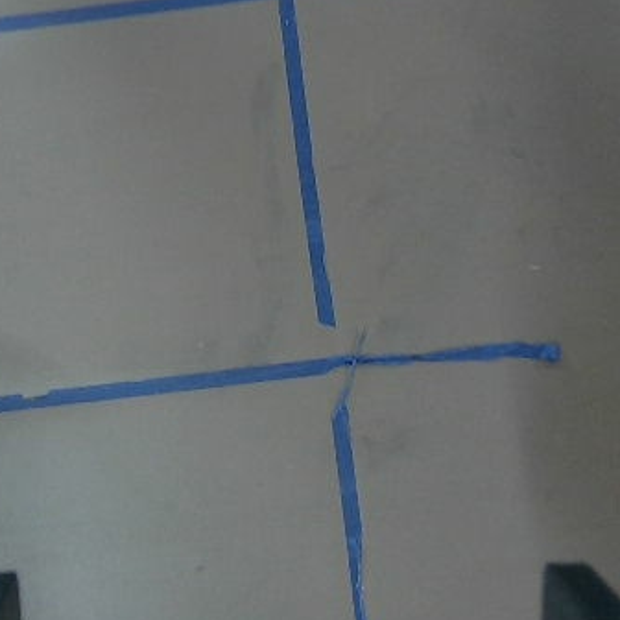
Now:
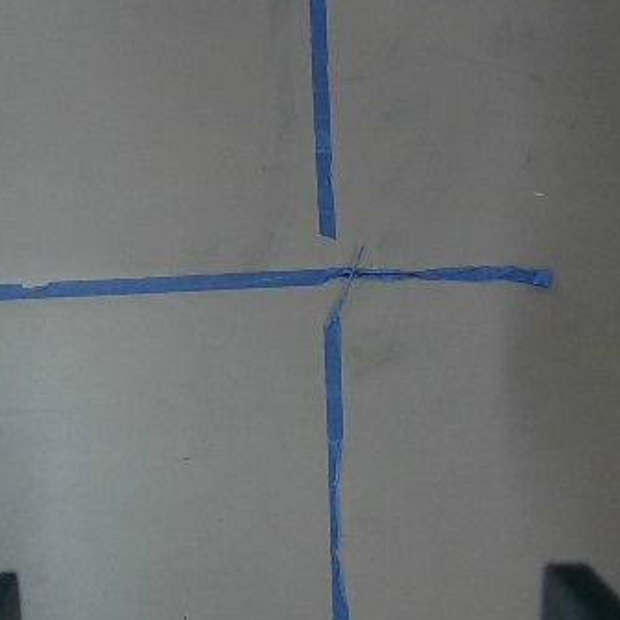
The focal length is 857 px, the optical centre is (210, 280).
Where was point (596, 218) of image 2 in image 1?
[597, 287]
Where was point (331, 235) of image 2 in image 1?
[330, 323]
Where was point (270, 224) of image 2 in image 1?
[268, 316]
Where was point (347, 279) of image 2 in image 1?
[351, 367]
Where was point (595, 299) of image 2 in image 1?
[606, 370]
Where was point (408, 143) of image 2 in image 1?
[399, 226]
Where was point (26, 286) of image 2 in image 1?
[27, 396]
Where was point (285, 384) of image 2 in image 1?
[296, 480]
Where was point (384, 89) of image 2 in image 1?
[370, 176]
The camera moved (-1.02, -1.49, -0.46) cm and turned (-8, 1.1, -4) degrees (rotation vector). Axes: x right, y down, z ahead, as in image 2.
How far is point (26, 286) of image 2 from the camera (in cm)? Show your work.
Same point in image 1: (27, 396)
Lens distortion: small
Without the rotation = (27, 396) rotated by (8, -1.1, 4) degrees = (8, 262)
Disparity in y = 262 - 286 = -24 px
Pixels from centre = 262 - 280 = -18 px
Depth = (focal length · move down - pixels from centre · move ahead) / disparity = (857 · (-1.49) - (-18) · (-0.46)) / (-24) = (-1276.93 - 8.28) / (-24) = -1285.21 / (-24) = 53.6 cm
